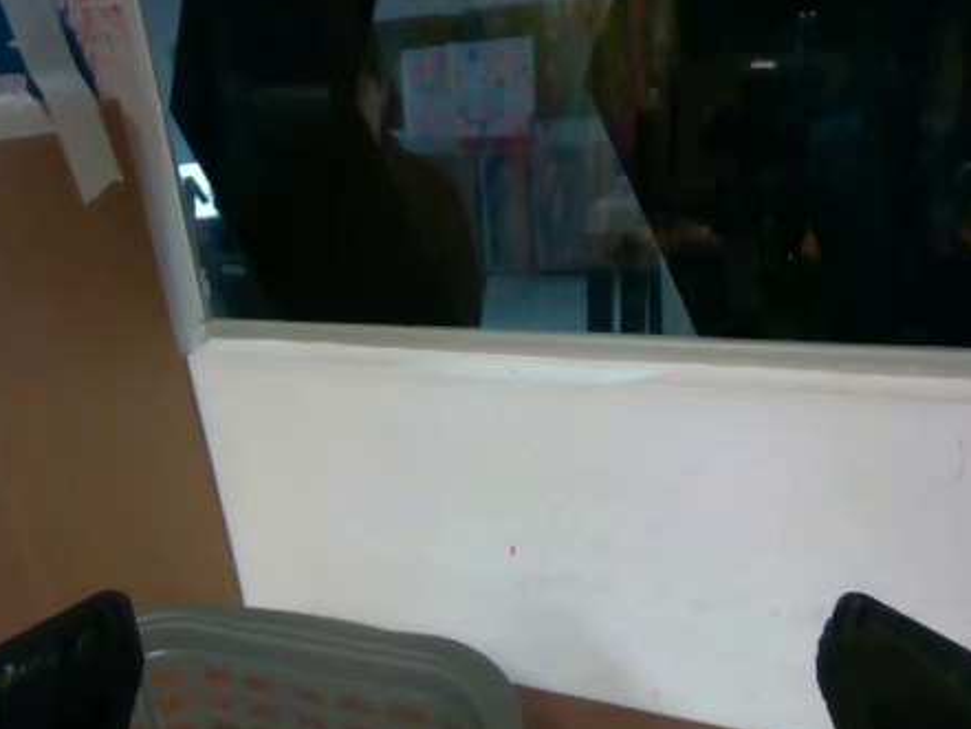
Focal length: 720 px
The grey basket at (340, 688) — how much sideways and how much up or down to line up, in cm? left 8.3, then down 29.4
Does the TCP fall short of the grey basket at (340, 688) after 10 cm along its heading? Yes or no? Yes
